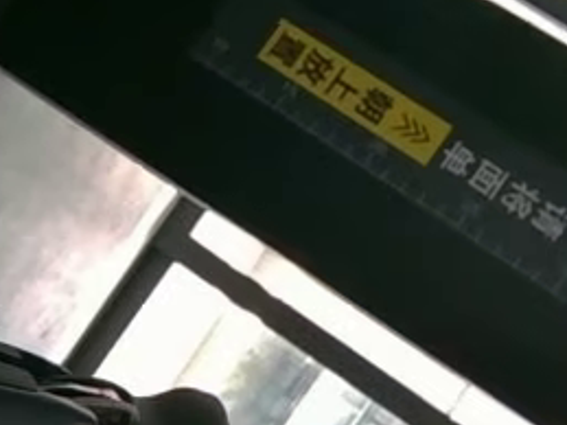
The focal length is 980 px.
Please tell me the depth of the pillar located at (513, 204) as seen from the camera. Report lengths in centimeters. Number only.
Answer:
39.3
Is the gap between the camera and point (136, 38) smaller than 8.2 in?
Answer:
no
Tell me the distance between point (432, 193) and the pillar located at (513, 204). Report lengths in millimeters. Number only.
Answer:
33
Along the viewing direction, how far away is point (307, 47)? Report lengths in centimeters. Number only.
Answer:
42.3
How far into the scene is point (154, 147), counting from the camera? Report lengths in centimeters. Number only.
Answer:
42.7
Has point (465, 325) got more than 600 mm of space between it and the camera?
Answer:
no
